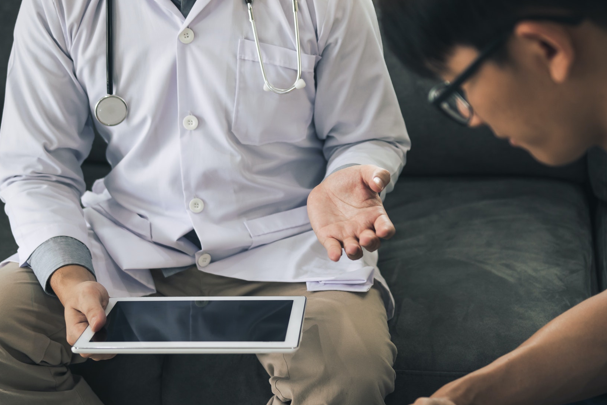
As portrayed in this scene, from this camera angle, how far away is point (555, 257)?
4.26ft

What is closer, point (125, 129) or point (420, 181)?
point (125, 129)

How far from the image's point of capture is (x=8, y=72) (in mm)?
1203

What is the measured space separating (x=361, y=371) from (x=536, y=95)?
0.55 meters

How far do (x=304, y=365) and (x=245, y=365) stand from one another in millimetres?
177

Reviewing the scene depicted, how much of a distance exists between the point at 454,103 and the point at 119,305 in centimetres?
66

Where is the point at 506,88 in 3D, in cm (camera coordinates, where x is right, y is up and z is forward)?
(19, 11, 59)

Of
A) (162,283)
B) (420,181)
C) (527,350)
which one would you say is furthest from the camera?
(420,181)

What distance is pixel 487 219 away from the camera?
57.7 inches

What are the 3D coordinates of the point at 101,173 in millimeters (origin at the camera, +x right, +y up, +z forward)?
(-577, 84, 1751)

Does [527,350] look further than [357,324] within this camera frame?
No

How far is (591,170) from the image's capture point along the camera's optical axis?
5.07ft

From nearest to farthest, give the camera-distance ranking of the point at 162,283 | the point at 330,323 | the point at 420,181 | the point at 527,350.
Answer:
the point at 527,350
the point at 330,323
the point at 162,283
the point at 420,181

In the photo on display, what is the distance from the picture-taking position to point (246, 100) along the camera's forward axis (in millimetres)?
1151

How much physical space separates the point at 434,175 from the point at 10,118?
42.6 inches

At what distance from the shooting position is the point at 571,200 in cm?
155

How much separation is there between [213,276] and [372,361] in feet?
1.20

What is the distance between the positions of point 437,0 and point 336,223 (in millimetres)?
545

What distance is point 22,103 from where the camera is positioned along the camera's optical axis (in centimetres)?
119

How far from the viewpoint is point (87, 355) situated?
0.96m

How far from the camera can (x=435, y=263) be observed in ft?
4.33

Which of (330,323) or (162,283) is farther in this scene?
(162,283)

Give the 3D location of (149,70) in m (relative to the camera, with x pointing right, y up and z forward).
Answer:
(-0.29, 0.25, 1.15)
